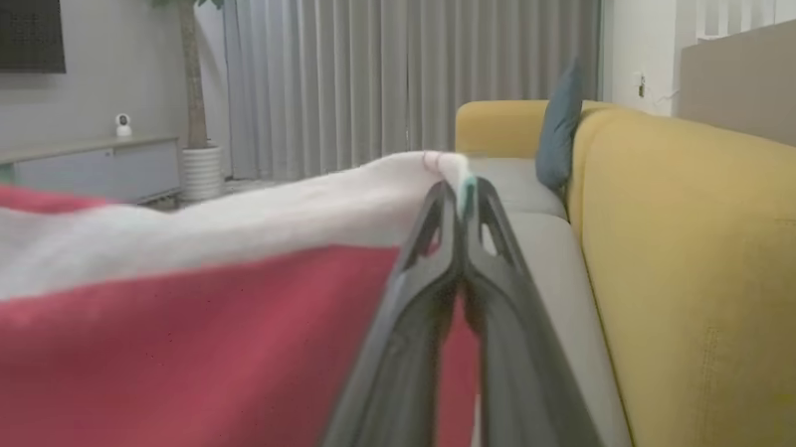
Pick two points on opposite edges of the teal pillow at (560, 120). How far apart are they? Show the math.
True span ~ 47.5 cm
Opposite edges: (549, 187), (569, 66)
Apparent span = sqrt((569 - 549)**2 + (187 - 66)**2) = 123 px
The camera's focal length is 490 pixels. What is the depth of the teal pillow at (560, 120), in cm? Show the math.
Distance from the camera = focal length * true span / apparent span = 490 * 47.5 / 123 = 189.2 cm
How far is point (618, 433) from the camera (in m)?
0.618
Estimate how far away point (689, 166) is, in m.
0.670
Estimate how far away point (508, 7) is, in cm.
373.1
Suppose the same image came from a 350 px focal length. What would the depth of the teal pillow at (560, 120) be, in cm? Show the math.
Distance from the camera = focal length * true span / apparent span = 350 * 47.5 / 123 = 135.2 cm
